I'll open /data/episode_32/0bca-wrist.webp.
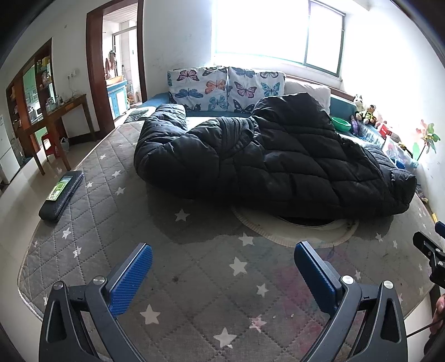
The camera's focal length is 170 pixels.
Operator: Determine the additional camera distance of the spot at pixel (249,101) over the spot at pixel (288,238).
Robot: 1633 millimetres
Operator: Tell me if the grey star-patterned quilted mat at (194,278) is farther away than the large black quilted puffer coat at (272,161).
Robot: nope
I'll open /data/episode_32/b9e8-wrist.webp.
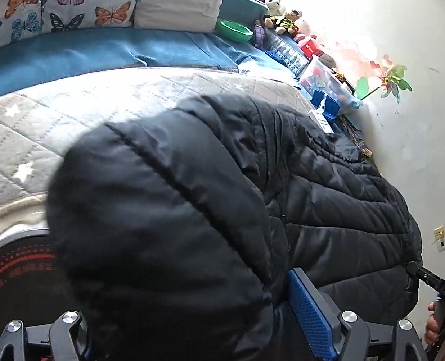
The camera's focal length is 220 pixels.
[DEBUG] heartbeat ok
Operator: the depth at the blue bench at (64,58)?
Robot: 717 millimetres
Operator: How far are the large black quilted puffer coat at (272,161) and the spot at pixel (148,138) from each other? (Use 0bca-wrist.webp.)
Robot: 234 millimetres
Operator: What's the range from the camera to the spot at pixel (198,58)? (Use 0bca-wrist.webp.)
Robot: 1892 millimetres
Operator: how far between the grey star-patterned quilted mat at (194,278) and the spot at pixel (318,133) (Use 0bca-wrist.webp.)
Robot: 360 millimetres
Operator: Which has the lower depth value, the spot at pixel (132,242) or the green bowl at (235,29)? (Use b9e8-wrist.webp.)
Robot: the spot at pixel (132,242)
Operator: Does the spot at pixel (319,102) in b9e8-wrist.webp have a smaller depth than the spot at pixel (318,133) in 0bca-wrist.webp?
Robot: nope
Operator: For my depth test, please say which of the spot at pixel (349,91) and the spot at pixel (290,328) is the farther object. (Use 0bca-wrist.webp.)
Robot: the spot at pixel (349,91)
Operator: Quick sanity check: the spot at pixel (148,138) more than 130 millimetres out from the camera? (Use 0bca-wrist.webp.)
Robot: yep
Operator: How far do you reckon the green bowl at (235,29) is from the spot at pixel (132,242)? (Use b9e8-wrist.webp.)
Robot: 2184 millimetres
